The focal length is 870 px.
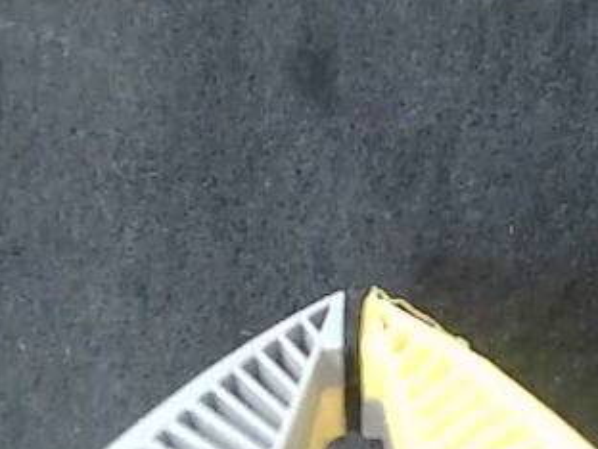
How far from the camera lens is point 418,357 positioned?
4.66 inches

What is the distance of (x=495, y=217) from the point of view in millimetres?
148

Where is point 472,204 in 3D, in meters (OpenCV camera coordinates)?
(0.030, -0.003, 0.149)

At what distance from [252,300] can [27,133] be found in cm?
5.3

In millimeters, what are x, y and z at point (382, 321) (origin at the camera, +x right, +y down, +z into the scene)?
(12, 14, 127)

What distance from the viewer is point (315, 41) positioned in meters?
0.156

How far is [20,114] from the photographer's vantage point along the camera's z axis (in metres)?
0.169

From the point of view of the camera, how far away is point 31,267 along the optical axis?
168 mm

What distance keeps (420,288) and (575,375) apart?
1.18 inches

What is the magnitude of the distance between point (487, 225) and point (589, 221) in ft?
0.057

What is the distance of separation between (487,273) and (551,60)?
3.8cm

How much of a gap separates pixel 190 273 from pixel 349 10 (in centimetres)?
5.5

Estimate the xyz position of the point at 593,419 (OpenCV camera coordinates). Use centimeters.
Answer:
(5.0, 3.3, 14.5)

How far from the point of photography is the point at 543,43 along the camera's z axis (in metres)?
0.147

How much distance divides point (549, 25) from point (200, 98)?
0.208ft

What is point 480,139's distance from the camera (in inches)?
5.87

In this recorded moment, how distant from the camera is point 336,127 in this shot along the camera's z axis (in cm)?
15.5

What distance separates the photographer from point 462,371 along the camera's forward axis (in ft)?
0.371
